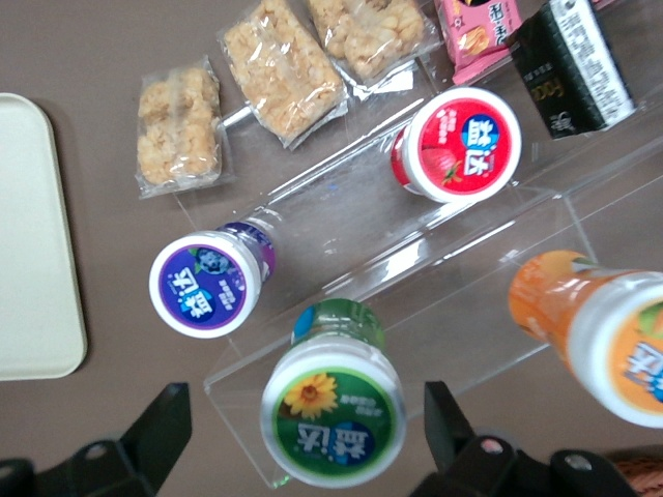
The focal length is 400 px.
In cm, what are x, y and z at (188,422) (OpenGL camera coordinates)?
(-5.2, -6.1, -13.8)

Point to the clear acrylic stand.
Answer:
(456,300)

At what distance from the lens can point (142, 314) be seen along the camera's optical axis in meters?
0.387

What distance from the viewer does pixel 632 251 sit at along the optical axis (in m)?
0.361

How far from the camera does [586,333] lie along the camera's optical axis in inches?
5.73

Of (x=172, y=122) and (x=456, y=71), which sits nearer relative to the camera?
(x=456, y=71)

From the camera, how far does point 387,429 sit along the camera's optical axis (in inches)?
5.76

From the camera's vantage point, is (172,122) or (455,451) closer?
(455,451)

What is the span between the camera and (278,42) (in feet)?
1.024

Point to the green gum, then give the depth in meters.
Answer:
(334, 409), 0.147 meters

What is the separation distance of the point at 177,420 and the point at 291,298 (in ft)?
0.814

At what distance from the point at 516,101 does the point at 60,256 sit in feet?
1.447

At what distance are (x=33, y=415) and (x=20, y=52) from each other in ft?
1.154

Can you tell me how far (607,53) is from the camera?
20.8cm

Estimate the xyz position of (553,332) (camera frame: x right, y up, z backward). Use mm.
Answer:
(93, -36, -170)

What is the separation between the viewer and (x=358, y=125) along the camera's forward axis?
1.153 feet

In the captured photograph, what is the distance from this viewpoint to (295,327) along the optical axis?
213 mm

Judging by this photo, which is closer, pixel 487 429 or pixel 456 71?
pixel 456 71

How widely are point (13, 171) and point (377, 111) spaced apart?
340 millimetres
